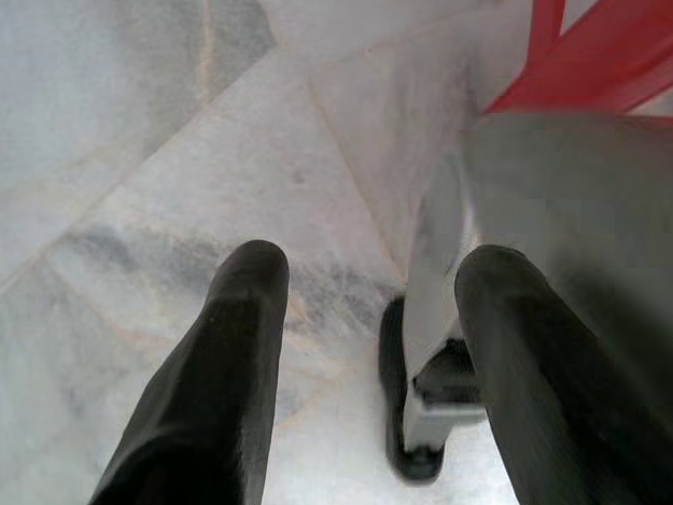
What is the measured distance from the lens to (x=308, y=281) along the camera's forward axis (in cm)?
52.1

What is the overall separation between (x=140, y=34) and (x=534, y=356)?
591 mm

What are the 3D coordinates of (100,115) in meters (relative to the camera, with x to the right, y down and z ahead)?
(-0.279, -0.162, 0.518)

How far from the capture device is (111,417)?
0.512 meters

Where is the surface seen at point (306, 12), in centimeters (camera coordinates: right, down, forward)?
(-3.6, -28.4, 51.4)

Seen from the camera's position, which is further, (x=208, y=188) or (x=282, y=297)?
(x=208, y=188)

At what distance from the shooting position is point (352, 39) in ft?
1.682

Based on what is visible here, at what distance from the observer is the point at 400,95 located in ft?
1.678

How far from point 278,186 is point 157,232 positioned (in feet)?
0.503

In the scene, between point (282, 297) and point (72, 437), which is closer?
point (282, 297)

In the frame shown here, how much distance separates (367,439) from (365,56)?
1.482 feet

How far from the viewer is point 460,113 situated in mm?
509

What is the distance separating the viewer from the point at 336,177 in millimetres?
516

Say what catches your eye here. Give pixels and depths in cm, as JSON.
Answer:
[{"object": "pale marble floor", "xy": [156, 144], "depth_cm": 52.0}]

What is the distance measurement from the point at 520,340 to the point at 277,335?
0.046 m

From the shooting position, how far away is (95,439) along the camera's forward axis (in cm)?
51.0

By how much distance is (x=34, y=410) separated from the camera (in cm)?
51.2
